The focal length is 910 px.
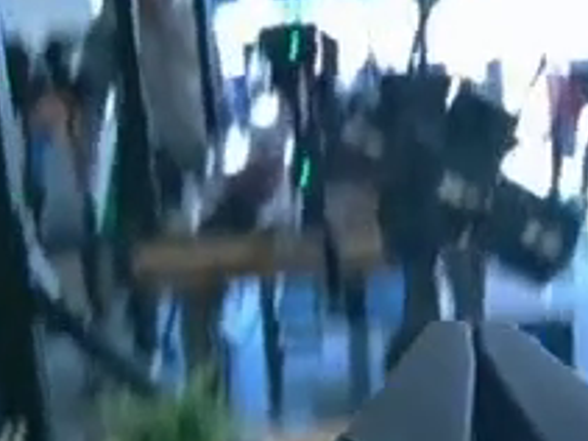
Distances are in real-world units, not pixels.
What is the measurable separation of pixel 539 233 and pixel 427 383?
536 millimetres

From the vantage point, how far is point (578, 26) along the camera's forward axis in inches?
153.25

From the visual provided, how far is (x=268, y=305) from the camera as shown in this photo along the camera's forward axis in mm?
1770

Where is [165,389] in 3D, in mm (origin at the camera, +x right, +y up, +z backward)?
(-100, -135, -741)

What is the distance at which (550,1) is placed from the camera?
3.89m

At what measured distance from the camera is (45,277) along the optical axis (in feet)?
2.63

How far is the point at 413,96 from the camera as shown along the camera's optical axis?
25.33 inches

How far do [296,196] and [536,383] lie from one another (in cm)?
195.6

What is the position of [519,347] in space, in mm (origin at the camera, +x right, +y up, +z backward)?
(24, -13, -94)

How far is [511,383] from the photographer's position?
8.5cm

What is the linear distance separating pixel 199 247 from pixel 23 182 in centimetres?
104.4

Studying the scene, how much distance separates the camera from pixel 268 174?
212.7 cm

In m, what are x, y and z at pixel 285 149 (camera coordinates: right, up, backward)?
(-0.013, 0.164, -2.116)

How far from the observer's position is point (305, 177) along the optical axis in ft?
6.73

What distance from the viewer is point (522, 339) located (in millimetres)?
98
